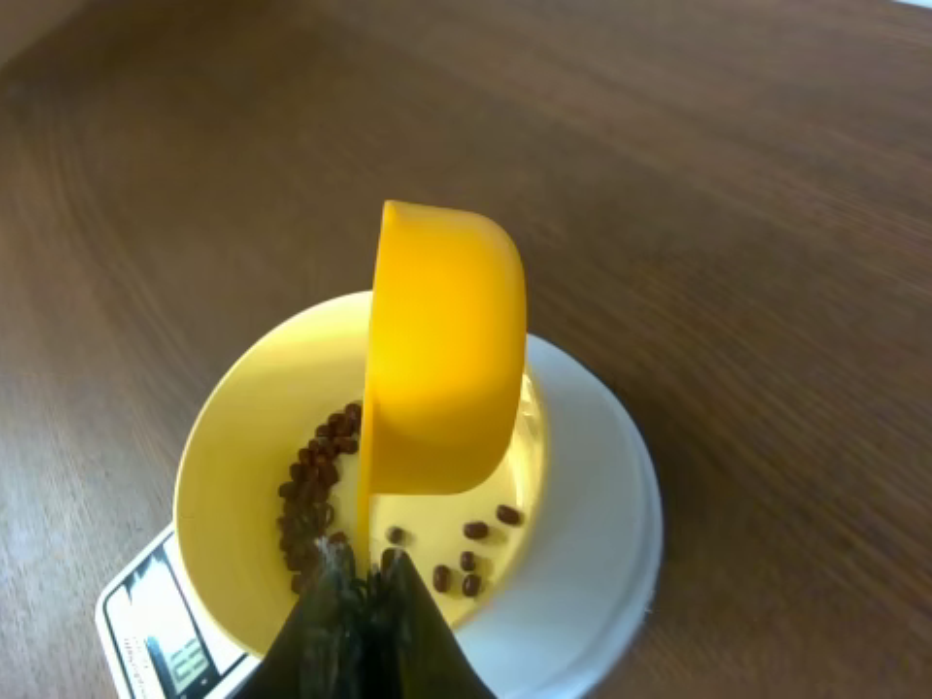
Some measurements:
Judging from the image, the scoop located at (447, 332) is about 0.059 m long.
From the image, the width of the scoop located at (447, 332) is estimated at 0.030 m.
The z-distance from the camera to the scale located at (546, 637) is 0.186 m.
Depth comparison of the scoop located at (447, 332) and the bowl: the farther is the bowl.
